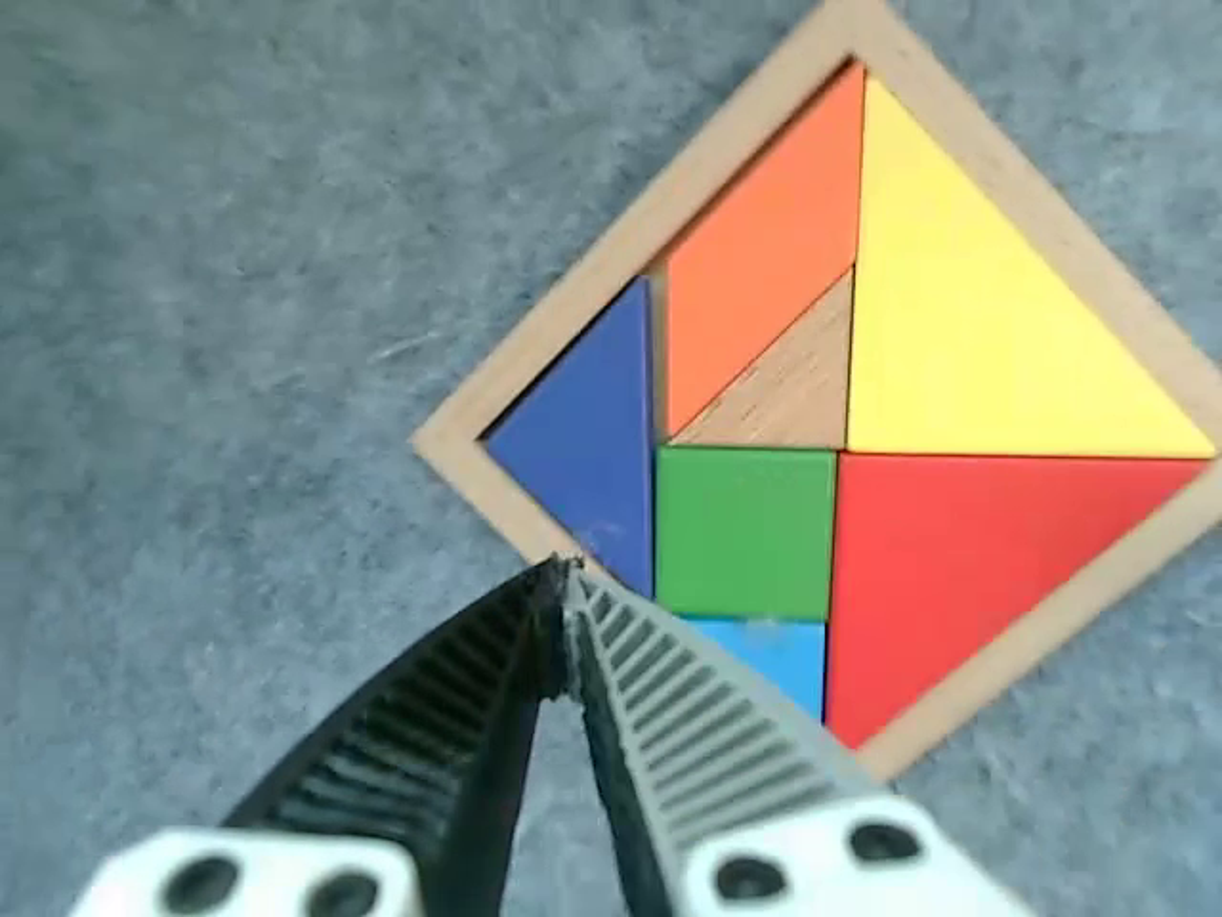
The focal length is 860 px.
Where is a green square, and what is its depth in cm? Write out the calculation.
Pixel: (743, 532)
Opposite edges: (656, 531), (832, 536)
Span in the image = √((832 - 656)² + (536 - 531)²) = 176 px
Real span ≈ 3.5 cm
Distance = focal length · real span / span in the image = 860 · 3.5 / 176 = 17.1 cm
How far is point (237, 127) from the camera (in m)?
0.177
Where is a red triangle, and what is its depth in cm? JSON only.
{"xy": [974, 554], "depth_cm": 16.9}
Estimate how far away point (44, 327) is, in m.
0.190
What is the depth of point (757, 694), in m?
0.097
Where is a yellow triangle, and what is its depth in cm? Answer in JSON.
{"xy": [993, 304], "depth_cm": 15.9}
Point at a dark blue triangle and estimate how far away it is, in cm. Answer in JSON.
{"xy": [594, 430], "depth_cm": 17.5}
